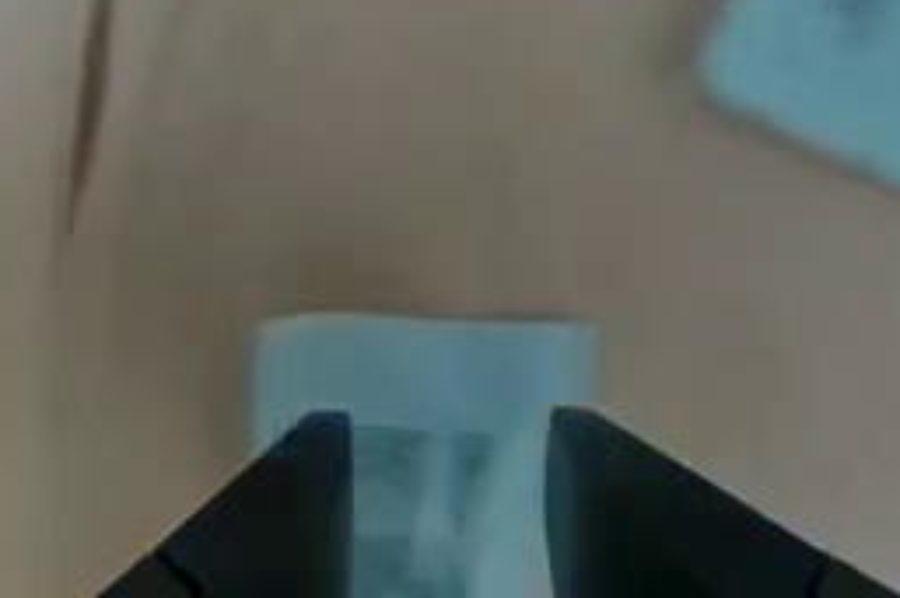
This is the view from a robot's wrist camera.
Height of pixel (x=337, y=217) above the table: 0 millimetres
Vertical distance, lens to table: 113 millimetres
